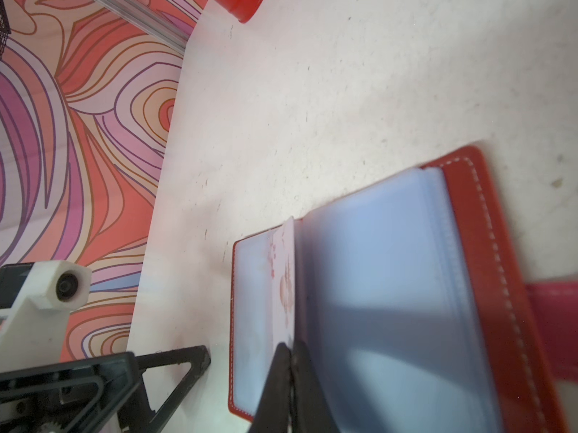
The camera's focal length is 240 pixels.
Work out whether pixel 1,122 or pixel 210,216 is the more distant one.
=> Pixel 1,122
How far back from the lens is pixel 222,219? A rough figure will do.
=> 23 cm
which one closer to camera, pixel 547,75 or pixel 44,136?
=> Pixel 547,75
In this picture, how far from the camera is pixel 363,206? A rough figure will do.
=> 10 cm
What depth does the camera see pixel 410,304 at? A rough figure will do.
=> 8 cm
